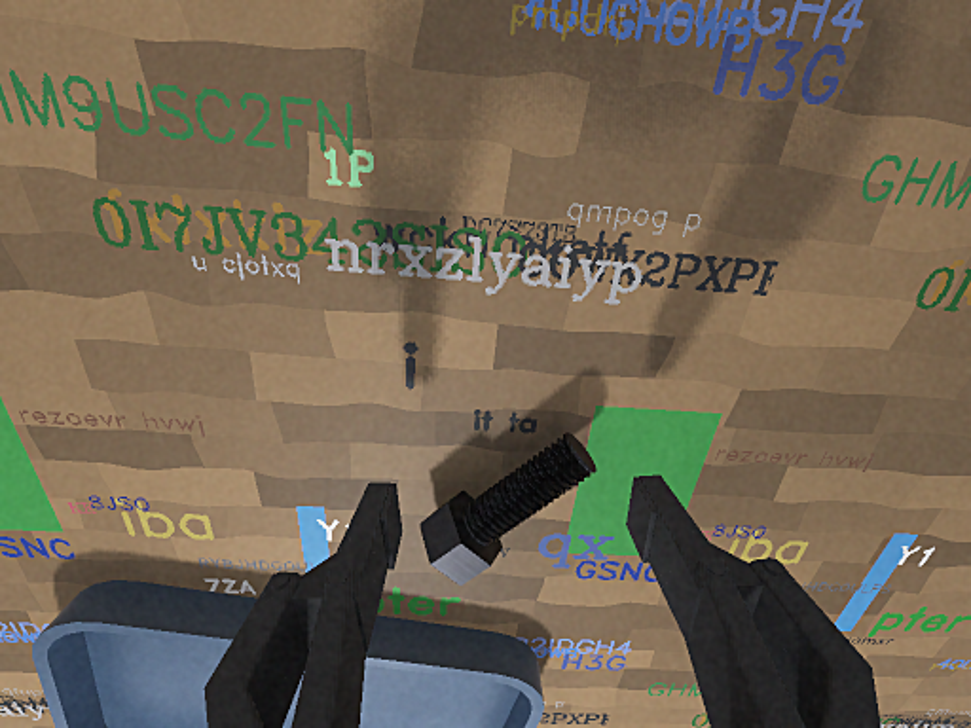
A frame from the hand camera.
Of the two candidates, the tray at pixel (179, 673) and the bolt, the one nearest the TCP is the bolt.
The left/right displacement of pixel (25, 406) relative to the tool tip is 202 millimetres left.
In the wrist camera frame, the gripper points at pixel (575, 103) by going up.
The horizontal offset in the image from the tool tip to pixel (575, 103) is 19 millimetres right.
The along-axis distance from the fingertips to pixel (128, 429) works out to 37 millimetres.
